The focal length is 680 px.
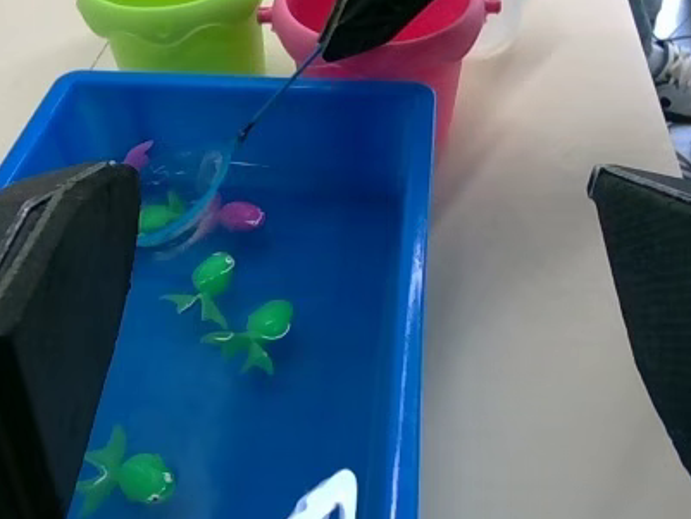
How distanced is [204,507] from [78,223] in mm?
216

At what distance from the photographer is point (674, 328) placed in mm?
83

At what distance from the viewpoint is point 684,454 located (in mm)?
82

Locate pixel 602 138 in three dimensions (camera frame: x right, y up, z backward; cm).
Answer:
(15.6, 7.4, -41.1)

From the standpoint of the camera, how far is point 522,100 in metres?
0.439

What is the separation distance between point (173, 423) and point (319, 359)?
0.219 ft

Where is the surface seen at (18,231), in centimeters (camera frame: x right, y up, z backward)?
(-3.3, 0.3, -6.8)

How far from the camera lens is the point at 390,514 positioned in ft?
0.665

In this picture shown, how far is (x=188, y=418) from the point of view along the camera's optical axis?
0.933ft

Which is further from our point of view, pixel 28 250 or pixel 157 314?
pixel 157 314

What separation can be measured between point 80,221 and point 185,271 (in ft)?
0.880

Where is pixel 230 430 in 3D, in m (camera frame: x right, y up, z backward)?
(-0.047, -0.069, -0.281)

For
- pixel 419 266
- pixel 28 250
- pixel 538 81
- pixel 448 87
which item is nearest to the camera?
pixel 28 250

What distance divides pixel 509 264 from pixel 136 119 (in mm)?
203

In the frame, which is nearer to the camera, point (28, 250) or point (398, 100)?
point (28, 250)

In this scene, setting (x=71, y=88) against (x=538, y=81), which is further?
(x=538, y=81)

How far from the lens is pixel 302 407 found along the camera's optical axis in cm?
28.5

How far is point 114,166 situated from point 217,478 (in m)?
0.206

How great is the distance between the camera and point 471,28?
0.314m

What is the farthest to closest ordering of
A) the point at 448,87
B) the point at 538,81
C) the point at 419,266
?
the point at 538,81 > the point at 448,87 > the point at 419,266

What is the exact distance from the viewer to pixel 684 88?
3.501 ft

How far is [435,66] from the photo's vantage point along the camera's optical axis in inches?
12.42

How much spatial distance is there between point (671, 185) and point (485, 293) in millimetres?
252
